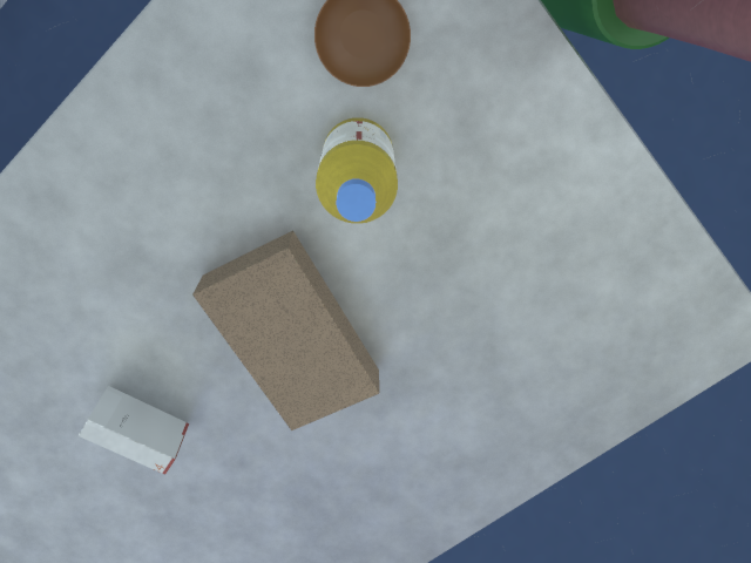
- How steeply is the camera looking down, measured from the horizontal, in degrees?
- 64 degrees
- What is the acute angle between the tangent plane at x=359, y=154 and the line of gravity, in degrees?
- 36 degrees
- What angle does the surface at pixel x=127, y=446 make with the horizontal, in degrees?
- 1 degree
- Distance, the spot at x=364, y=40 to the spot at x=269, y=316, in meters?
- 0.276 metres
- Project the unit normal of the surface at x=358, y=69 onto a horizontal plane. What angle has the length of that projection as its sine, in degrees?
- 35 degrees
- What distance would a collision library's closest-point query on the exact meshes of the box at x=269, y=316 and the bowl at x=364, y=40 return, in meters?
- 0.158 metres
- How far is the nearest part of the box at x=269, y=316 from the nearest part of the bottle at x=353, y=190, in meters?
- 0.070 metres
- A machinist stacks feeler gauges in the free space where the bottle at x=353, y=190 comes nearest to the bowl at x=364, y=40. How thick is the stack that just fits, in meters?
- 0.032 metres
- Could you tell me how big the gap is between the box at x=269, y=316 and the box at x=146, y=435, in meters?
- 0.124 metres
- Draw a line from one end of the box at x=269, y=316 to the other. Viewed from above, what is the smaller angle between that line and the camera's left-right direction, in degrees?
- 63 degrees
